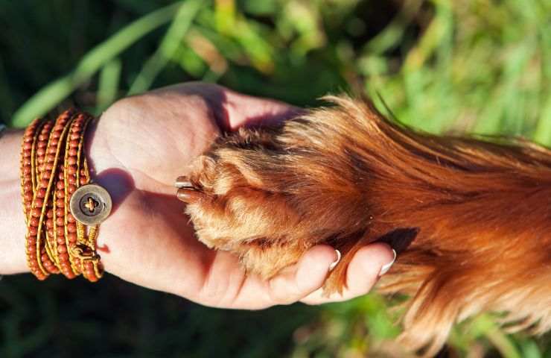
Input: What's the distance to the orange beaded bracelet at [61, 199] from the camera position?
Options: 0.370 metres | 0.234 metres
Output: 0.370 metres
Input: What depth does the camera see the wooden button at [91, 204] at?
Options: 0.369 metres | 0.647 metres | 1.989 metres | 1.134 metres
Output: 0.369 metres
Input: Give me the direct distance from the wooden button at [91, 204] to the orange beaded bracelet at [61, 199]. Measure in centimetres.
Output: 1.2 centimetres.
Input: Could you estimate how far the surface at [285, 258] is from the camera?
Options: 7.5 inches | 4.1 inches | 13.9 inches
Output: 13.9 inches
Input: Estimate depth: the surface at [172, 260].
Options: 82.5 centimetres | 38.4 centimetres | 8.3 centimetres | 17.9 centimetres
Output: 38.4 centimetres
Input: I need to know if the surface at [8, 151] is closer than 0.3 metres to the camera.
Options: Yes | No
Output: No
